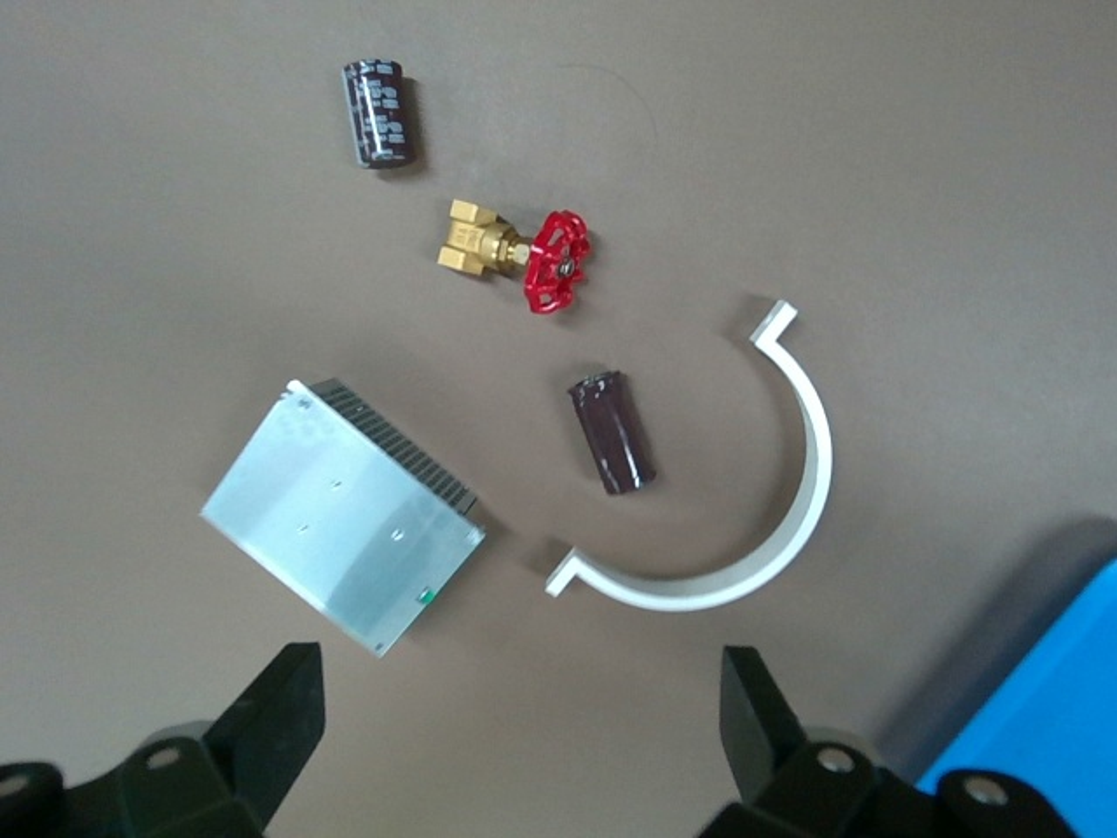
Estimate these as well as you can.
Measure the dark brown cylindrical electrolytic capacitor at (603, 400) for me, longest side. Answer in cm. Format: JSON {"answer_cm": 6.4}
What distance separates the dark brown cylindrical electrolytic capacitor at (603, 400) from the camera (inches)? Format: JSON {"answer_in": 14.0}
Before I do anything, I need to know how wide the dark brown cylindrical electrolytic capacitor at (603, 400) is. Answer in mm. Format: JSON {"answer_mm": 29}
